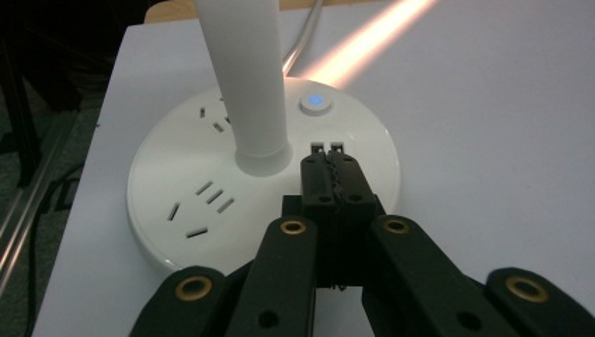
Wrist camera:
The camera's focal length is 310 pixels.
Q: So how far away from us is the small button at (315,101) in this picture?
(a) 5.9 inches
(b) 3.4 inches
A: a
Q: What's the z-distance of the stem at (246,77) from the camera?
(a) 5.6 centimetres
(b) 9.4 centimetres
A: b
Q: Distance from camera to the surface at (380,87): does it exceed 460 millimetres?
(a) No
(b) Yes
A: a
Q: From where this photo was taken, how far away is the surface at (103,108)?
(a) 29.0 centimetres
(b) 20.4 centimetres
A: b
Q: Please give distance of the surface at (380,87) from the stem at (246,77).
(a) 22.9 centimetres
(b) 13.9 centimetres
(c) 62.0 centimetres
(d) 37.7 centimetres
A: b
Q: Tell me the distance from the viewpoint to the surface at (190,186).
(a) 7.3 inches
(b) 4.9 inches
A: b
